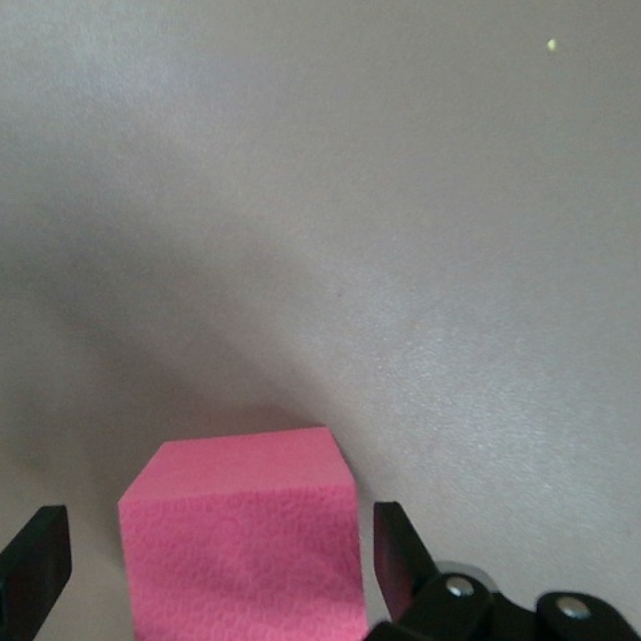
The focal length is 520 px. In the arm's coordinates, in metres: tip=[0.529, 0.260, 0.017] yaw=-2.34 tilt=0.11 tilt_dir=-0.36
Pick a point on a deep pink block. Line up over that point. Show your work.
Deep pink block: pixel (241, 524)
Where the gripper would land: (222, 510)
Error right in the picture ~ 0.009 m
Error up in the picture ~ 0.011 m (as if seen from straight overhead; perspective puts the point's pixel below the landing spot)
Picture right, in the arm's axes = (cos(yaw), sin(yaw)) = (cos(-2.34), sin(-2.34)) = (-0.696, -0.718)
Picture up, in the arm's axes = (-sin(yaw), cos(yaw)) = (0.718, -0.696)
Move = error right * picture right + error up * picture up = 0.009 * (-0.696, -0.718) + 0.011 * (0.718, -0.696) = (0.002, -0.014) m
Goal = tip + move = (0.529, 0.260) + (0.002, -0.014) = (0.531, 0.246) m
Length of the move = sqrt(0.002**2 + (-0.014)**2) = 0.014 m
Lined up before moving (within 0.02 m)? 0.014 < 0.02, so yes
